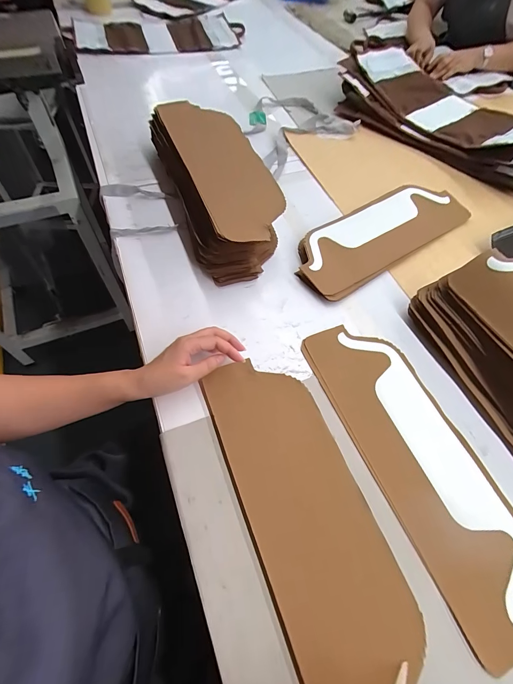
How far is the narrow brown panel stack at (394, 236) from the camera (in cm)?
62.7
